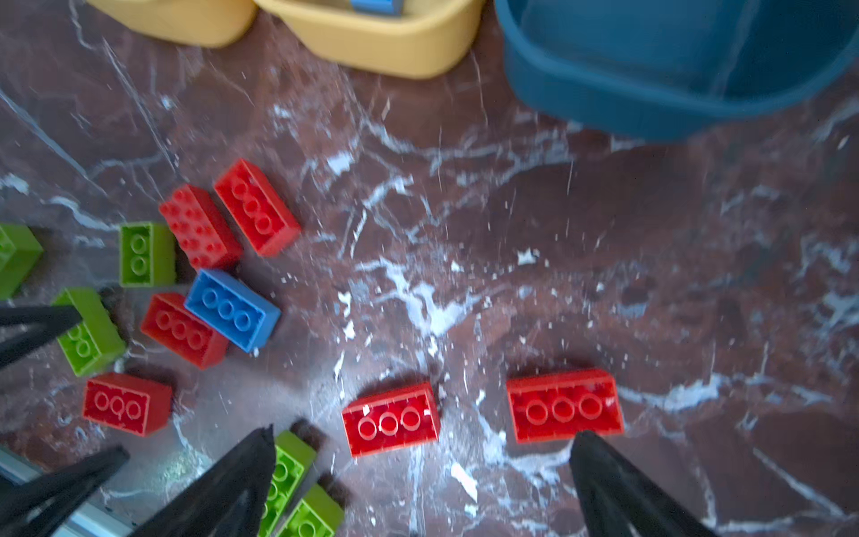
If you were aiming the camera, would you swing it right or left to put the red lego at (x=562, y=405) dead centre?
right
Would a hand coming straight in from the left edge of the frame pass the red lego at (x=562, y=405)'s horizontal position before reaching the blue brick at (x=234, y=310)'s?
no
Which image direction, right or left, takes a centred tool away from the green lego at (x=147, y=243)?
right
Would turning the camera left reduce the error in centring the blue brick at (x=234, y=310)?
yes
